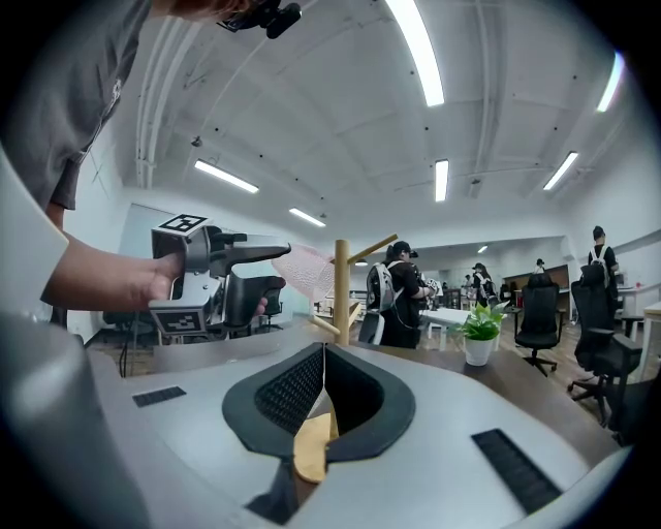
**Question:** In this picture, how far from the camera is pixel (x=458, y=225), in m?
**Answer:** 3.540 m

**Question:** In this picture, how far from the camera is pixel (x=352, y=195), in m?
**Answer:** 4.235 m

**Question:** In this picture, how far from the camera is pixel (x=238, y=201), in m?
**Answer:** 3.492 m

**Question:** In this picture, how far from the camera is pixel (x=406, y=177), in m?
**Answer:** 3.244 m

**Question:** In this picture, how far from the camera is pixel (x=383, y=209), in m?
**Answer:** 4.613 m

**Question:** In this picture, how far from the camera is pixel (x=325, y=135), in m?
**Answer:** 2.402 m

